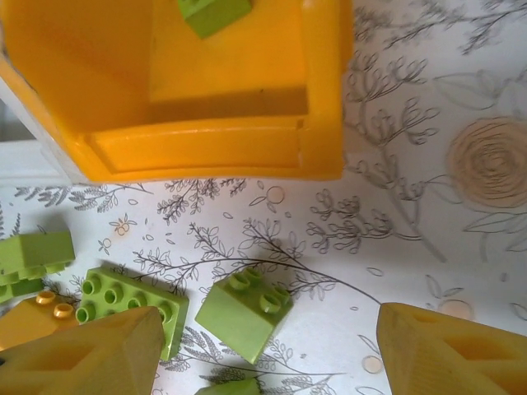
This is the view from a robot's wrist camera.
[request] From the camera's view, which side of the green lego at 242,310 faces away from the small green brick at 25,287, left or right, so a sideways reach there won't hit the small green brick at 25,287?
a) left b) right
[reply] b
[request] Imagine arms parked at each side of the frame. Which arm, left or right, would need to stretch less to reach the small green brick at 25,287?
a) left b) right
[reply] a
[request] If an ultrasonic sensor beside the lens pinged both, which echo would return first: the green lego at 242,310 or the small green brick at 25,287?
a) the green lego b) the small green brick
[reply] a
[request] At a constant speed, which of the small green brick at 25,287 or the green lego at 242,310 would the camera reach later if heading straight for it?
a) the small green brick b) the green lego
[reply] a
